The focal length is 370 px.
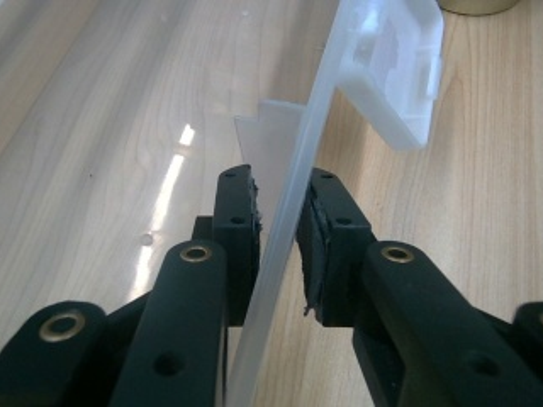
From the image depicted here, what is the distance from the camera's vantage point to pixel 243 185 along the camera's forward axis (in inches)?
3.99

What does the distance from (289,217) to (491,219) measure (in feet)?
0.437

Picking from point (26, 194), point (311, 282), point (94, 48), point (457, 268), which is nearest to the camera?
point (311, 282)

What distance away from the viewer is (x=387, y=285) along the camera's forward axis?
6.7 centimetres

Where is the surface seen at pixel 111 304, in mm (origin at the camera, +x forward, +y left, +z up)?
(167, 75, -47)

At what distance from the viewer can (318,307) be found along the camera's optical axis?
0.288ft

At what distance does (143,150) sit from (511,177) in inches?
7.53

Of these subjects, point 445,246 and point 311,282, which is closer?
point 311,282

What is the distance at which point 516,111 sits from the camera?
204mm

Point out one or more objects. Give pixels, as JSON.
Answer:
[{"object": "white latch", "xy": [389, 77]}]

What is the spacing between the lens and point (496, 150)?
0.195 meters

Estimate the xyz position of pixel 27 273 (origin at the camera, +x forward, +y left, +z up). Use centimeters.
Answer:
(17.4, 12.1, -3.5)

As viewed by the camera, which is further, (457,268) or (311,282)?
(457,268)

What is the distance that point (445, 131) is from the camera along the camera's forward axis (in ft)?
0.658

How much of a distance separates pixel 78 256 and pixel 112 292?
2.7cm

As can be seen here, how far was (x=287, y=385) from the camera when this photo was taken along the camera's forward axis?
153 millimetres

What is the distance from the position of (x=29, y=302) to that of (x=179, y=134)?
114 mm

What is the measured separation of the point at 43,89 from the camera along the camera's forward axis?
22.2 cm
